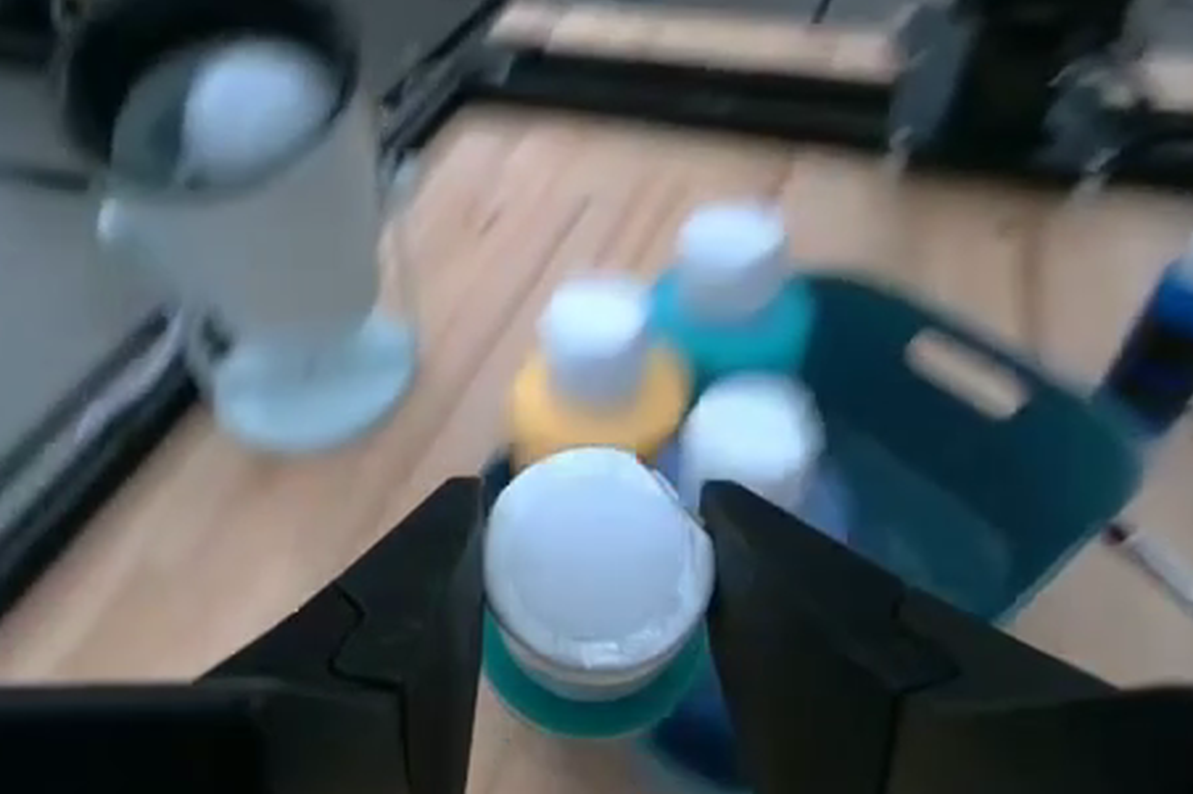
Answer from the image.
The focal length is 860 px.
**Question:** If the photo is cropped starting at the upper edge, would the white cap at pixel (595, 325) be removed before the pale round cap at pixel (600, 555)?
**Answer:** Yes

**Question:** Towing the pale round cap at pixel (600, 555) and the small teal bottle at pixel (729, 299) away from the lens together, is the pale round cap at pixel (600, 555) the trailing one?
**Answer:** Yes

